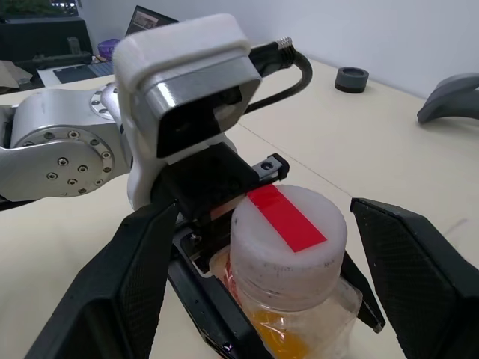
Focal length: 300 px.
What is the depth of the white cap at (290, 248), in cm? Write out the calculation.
Physical size ≈ 3.8 cm
Opposite edges: (231, 240), (343, 256)
Size in the image = √((343 − 231)² + (256 − 240)²) = 113 px
Distance = focal length × physical size ÷ size in the image = 300 × 3.8 ÷ 113 = 10.1 cm
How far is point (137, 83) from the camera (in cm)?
9.2
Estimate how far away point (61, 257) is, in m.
0.283
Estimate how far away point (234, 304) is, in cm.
11.0
